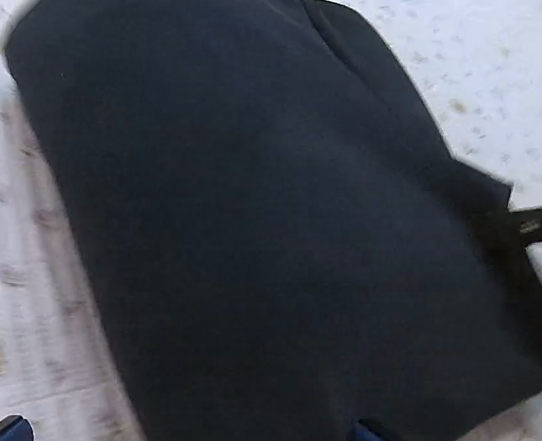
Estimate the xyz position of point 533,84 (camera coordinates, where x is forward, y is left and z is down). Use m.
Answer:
(0.550, -0.344, -0.184)

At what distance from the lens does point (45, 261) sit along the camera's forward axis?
0.705 feet

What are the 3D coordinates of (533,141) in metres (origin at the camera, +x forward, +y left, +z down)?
(0.444, -0.270, -0.088)

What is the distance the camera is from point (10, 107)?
0.855ft

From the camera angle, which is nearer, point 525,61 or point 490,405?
point 490,405

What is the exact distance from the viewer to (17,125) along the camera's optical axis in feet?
0.83

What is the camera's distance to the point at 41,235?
0.727ft

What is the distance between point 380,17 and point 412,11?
7.7 centimetres

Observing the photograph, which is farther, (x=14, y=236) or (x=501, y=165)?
(x=501, y=165)

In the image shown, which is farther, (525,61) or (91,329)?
(525,61)

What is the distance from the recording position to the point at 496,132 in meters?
0.42

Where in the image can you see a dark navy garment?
[258, 208]

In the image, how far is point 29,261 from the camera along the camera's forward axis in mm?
212

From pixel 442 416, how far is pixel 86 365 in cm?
17.1

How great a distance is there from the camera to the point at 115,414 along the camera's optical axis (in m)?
0.19

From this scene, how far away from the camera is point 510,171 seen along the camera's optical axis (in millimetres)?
391

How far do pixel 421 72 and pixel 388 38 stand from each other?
4.9 cm

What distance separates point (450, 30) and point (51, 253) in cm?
51.6
